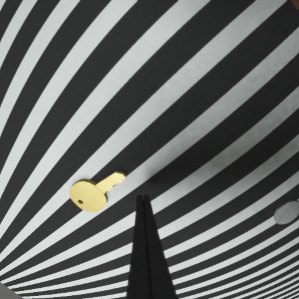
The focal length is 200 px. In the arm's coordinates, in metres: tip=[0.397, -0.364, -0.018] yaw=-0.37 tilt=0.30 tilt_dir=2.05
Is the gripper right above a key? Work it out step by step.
Key: at (94, 192)
Spot straight below the gripper: (145, 185)
Offset right in the image ≈ -0.033 m
Offset up in the image ≈ -0.009 m
Image right, in the arm's axes = (cos(yaw), sin(yaw)) = (cos(-0.37), sin(-0.37)) = (0.932, -0.362)
Image up, in the arm's axes = (-sin(yaw), cos(yaw)) = (0.362, 0.932)
Move = offset right · image right + offset up · image up = -0.033 · (0.932, -0.362) + (-0.009) · (0.362, 0.932) = (-0.034, 0.004) m
Target = tip + move = (0.397, -0.364) + (-0.034, 0.004) = (0.363, -0.360) m
Distance to move = √((-0.034)² + 0.004²) = 0.034 m
Lined up (within 0.02 m)? 0.034 ≥ 0.02, so no
